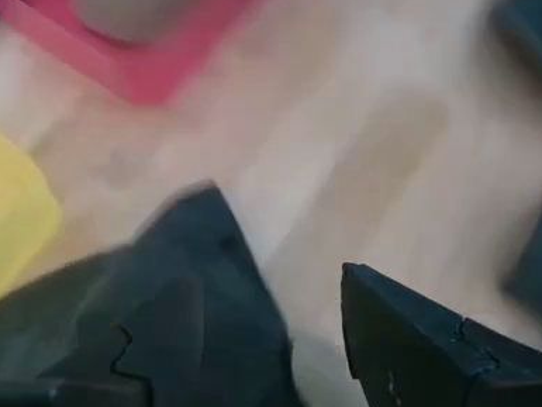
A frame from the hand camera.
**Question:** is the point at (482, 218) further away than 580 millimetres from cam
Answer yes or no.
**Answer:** no

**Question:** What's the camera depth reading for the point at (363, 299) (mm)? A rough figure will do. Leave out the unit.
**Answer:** 92

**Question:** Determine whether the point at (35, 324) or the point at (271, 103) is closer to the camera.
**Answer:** point at (35, 324)

